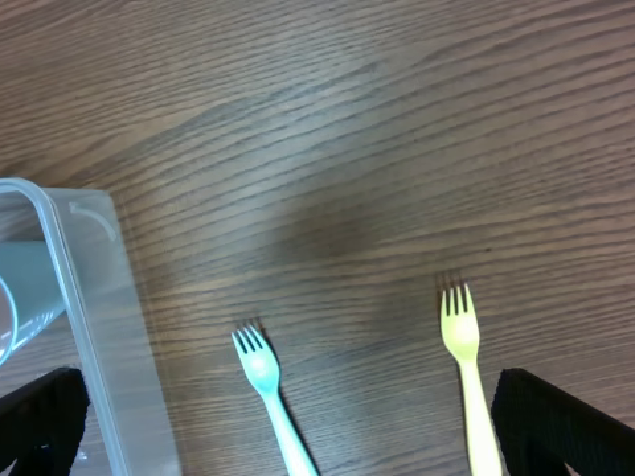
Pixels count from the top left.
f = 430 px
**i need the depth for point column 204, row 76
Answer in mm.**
287 mm

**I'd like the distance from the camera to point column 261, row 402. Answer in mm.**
326 mm

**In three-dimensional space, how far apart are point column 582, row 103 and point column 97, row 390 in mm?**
344 mm

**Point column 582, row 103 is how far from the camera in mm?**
293 mm

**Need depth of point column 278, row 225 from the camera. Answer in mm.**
304 mm

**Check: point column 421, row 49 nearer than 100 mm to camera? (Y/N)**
N

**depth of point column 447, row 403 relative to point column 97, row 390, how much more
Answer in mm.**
108 mm

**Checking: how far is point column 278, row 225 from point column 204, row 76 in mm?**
115 mm

